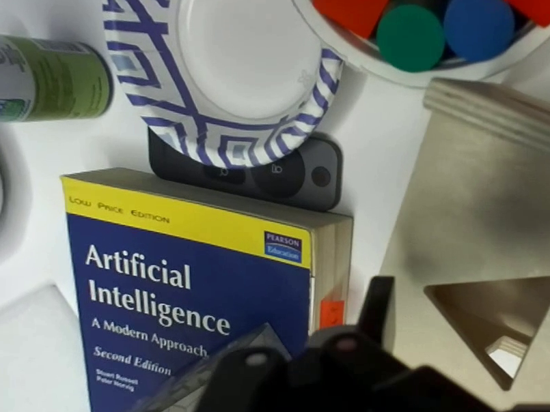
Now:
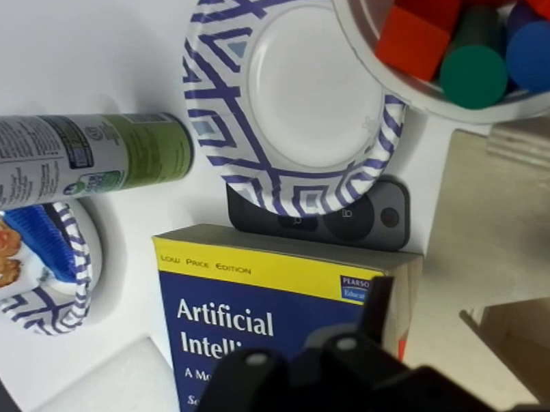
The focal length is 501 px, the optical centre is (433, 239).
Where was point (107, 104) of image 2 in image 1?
[15, 27]
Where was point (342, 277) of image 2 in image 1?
[266, 233]
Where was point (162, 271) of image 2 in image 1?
[70, 214]
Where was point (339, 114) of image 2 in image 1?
[275, 65]
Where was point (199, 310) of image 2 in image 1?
[110, 257]
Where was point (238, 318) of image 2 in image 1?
[153, 268]
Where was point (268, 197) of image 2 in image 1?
[192, 144]
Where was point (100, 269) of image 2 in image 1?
[1, 206]
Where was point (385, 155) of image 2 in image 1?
[318, 111]
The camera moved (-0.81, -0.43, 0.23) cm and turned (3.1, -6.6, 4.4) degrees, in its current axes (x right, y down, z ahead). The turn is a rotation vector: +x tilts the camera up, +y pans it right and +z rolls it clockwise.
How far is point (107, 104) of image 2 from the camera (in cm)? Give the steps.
Same point in image 1: (15, 27)
Lens distortion: small
With the camera's turn undone = (15, 27) rotated by (-3.1, 6.6, -4.4) degrees = (99, 101)
Parallax in x = 99 − 107 = -8 px, too small to triangulate
Depth by eye ≈ 38.7 cm
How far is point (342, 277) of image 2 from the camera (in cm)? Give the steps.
Same point in image 1: (266, 233)
Lens distortion: small
With the camera's turn undone = (266, 233) rotated by (-3.1, 6.6, -4.4) degrees = (329, 270)
Parallax in x = 329 − 342 = -13 px
Pixels from centre = 329 − 433 = -104 px
Depth = (focal length × move right − pixels from centre × move ahead) / parallax = (501 × (-0.81) − (-104) × 0.23) / (-13) = (-405.81 − (-23.92)) / (-13) = -381.89 / (-13) = 29.4 cm
